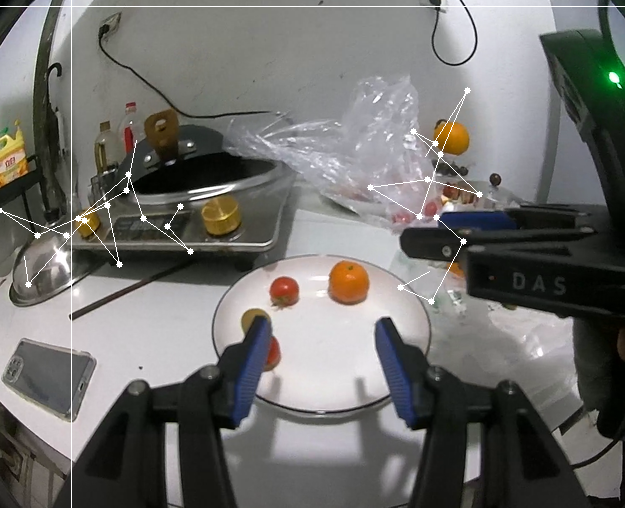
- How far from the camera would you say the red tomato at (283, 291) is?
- The camera is 9.2 in from the red tomato at (283, 291).
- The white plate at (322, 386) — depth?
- Roughly 6.6 in.
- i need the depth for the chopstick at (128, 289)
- Somewhere near 10.4 in.
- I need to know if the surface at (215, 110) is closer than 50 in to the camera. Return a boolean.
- True
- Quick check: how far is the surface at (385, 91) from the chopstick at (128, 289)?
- It comes to 18.8 in.
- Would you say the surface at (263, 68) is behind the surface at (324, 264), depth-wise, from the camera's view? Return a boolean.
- True
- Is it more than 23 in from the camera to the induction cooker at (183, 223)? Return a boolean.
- False
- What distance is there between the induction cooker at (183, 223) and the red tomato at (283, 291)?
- My estimate is 5.5 in.
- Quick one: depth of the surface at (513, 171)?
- It's 27.1 in away.
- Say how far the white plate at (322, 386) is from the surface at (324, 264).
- Just about 5.3 in.
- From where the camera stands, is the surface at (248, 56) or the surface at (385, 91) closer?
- The surface at (385, 91) is closest.
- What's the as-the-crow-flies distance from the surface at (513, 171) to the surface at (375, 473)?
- The distance is about 39.2 in.
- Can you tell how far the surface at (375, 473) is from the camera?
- Depth: 4.4 in.
